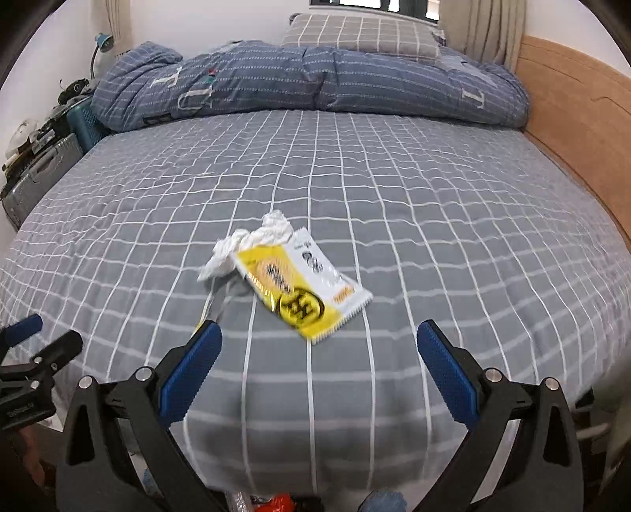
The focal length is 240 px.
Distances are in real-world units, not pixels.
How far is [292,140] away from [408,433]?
541 mm

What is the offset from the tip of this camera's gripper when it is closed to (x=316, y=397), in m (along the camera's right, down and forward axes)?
(-0.004, 0.065, 0.025)

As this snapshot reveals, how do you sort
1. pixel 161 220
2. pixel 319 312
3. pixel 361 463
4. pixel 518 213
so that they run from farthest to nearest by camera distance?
pixel 518 213
pixel 161 220
pixel 319 312
pixel 361 463

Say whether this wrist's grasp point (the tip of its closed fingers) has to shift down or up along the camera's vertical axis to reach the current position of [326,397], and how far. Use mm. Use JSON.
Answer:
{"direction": "down", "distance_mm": 66}

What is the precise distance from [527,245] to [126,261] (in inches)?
22.50

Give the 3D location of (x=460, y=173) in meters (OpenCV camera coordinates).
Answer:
(0.278, -0.167, 0.407)

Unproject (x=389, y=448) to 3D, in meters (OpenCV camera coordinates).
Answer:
(0.051, 0.145, 0.135)

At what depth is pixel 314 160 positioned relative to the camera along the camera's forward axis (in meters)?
0.409

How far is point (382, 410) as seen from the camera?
152mm

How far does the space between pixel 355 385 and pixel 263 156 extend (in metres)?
0.412

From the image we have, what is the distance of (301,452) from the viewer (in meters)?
0.132

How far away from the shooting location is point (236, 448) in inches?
5.05

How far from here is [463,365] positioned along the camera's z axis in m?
0.070

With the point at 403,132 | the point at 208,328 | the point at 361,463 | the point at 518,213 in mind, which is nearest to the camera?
the point at 208,328

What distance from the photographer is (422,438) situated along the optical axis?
13.8cm

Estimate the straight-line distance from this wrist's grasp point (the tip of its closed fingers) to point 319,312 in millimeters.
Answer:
74

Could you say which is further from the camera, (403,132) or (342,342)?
(403,132)

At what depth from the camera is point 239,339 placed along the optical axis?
0.607ft

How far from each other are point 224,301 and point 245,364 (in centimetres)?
6.7

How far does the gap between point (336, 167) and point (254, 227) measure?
193mm

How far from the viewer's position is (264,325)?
195mm

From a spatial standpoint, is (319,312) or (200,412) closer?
(200,412)

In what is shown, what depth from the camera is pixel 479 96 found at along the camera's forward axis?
61.4 centimetres

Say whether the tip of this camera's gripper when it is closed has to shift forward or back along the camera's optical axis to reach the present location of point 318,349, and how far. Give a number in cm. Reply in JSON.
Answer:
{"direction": "forward", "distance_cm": 5.1}

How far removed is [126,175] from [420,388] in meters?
0.665

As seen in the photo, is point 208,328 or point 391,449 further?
point 391,449

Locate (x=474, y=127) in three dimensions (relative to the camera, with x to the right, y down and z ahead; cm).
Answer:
(60.9, -51.3, 72.5)
